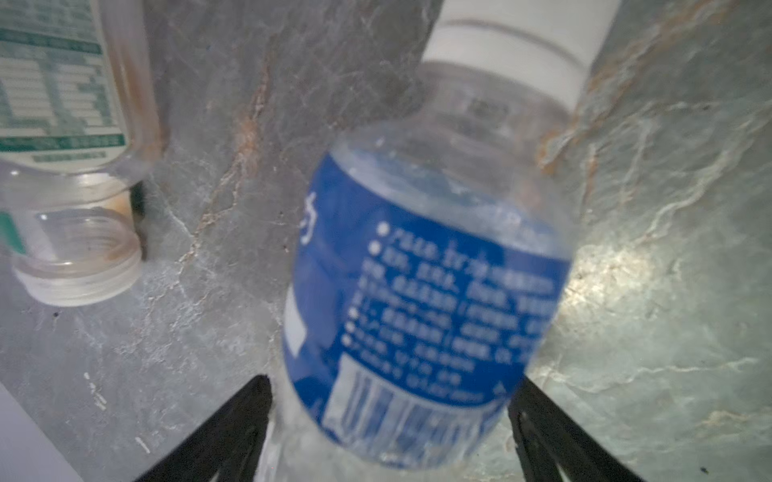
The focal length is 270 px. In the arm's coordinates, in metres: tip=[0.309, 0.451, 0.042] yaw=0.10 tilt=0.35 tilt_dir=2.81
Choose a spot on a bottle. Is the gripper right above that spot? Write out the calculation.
Bottle: at (79, 119)
Spot straight below the gripper: (407, 333)
Error right in the image ≈ -0.105 m
Error up in the image ≈ 0.083 m
Image right, in the arm's axes = (cos(yaw), sin(yaw)) = (cos(0.10), sin(0.10)) = (0.995, 0.100)
Image up, in the arm's axes = (-sin(yaw), cos(yaw)) = (-0.100, 0.995)
Move = error right × image right + error up × image up = -0.105 × (0.995, 0.100) + 0.083 × (-0.100, 0.995) = (-0.113, 0.072) m
New position = tip + move = (0.309, 0.451) + (-0.113, 0.072) = (0.196, 0.523) m
Length of the move = √((-0.113)² + 0.072²) = 0.134 m
Lined up (within 0.02 m)? 0.134 ≥ 0.02, so no
